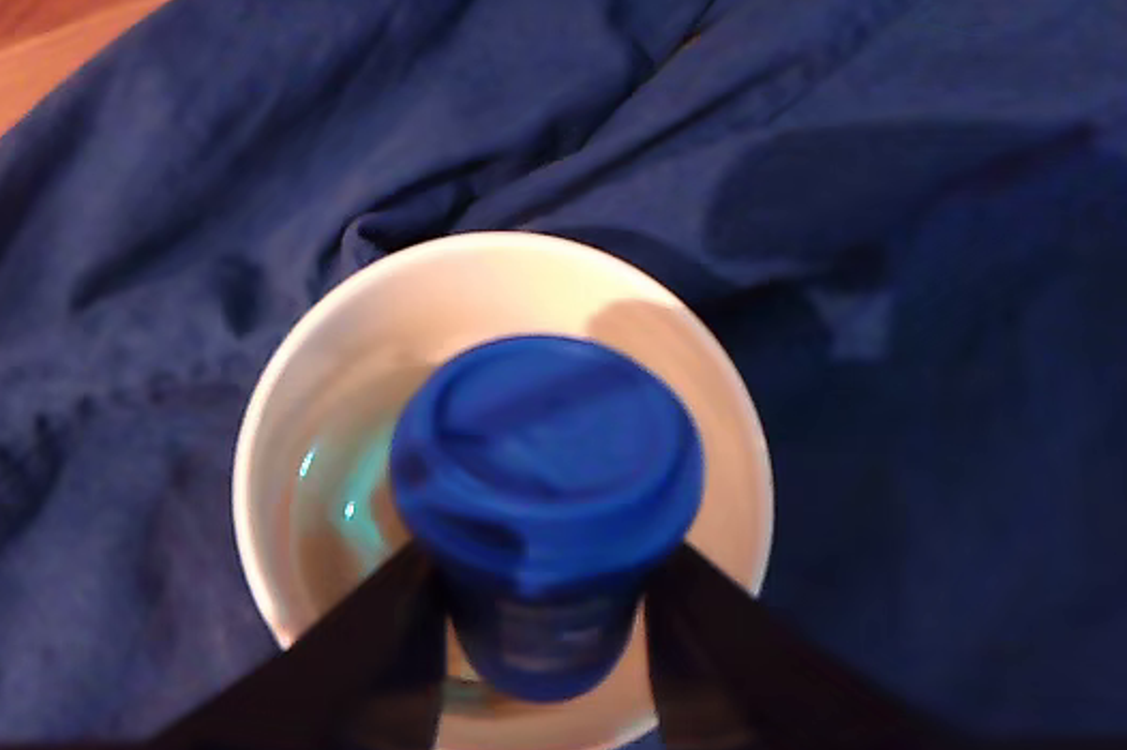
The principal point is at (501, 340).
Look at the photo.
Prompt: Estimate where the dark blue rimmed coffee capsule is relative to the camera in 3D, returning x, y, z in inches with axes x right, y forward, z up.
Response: [0.2, 3.9, -0.5]

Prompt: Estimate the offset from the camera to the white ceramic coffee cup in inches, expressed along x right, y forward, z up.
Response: [-0.4, 6.5, 0.3]

